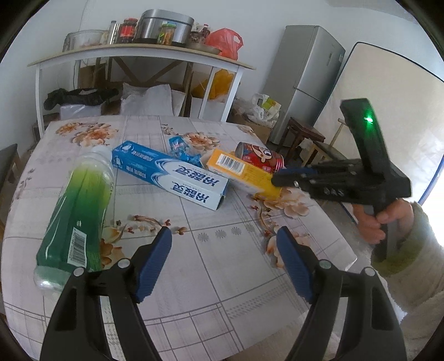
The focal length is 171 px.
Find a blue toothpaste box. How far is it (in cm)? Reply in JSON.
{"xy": [169, 175], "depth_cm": 23.1}
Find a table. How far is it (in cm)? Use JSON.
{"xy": [227, 282], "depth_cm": 16.8}
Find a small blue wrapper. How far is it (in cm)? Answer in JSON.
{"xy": [180, 147], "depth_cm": 29.8}
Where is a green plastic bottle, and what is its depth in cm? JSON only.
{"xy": [77, 211], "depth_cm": 10.8}
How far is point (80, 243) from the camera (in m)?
0.094
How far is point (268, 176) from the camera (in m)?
0.234
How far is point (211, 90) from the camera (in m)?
1.459
